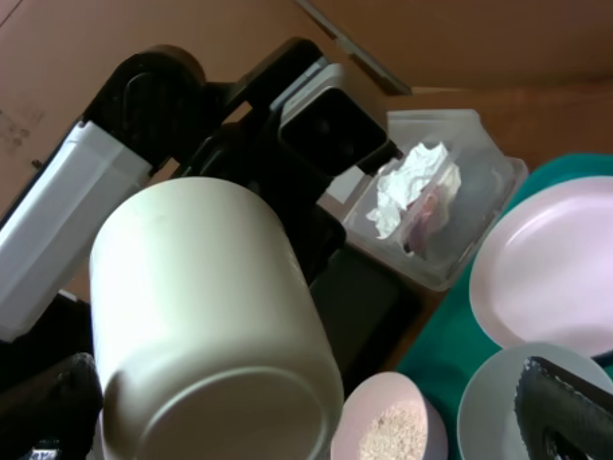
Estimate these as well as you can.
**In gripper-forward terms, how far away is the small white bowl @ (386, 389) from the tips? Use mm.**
260 mm along the approach axis.

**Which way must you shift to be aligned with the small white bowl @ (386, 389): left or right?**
Looks like right.

